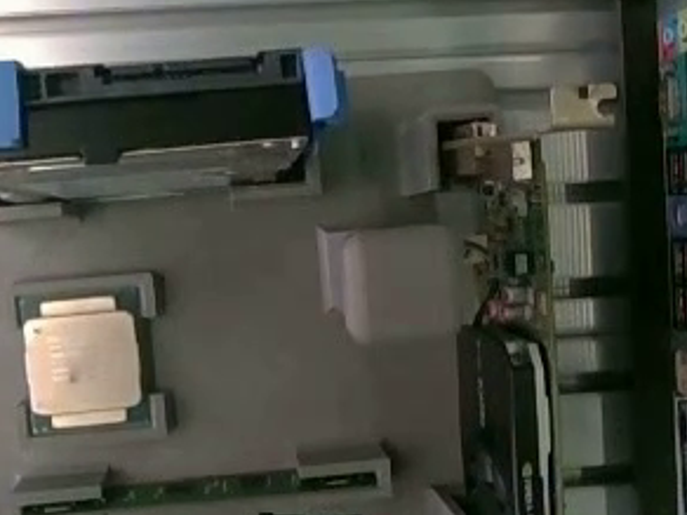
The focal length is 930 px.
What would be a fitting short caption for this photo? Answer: Computer parts laid out in grey holders
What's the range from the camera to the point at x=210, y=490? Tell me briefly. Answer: Somewhere near 36.3 cm.
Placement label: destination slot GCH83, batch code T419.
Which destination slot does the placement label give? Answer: The label gives destination slot GCH83.
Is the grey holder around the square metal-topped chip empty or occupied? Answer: Occupied
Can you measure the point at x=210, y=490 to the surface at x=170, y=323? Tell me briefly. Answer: I'd say 6.8 cm.
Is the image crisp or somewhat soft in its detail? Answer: Somewhat soft and blurry
